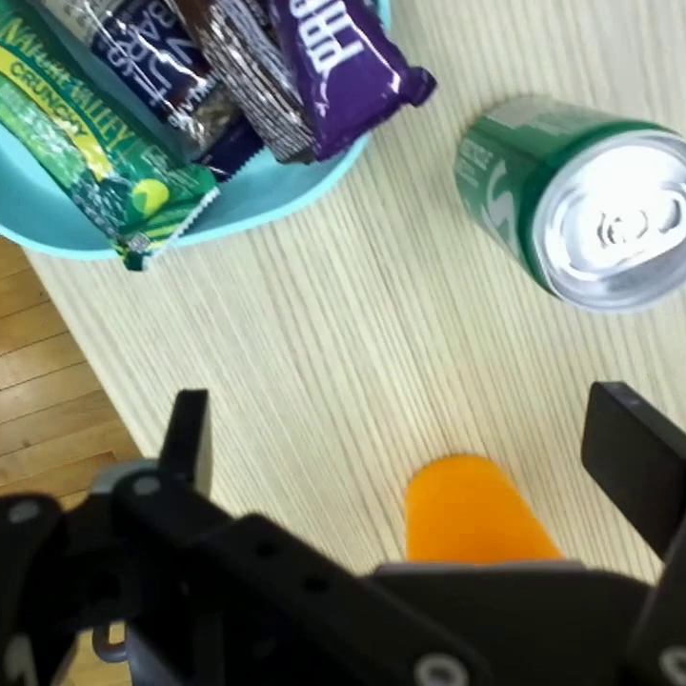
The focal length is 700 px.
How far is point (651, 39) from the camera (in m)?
0.276
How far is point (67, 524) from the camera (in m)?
0.113
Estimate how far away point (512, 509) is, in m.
0.313
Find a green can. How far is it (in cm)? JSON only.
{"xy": [589, 189], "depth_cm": 20.3}
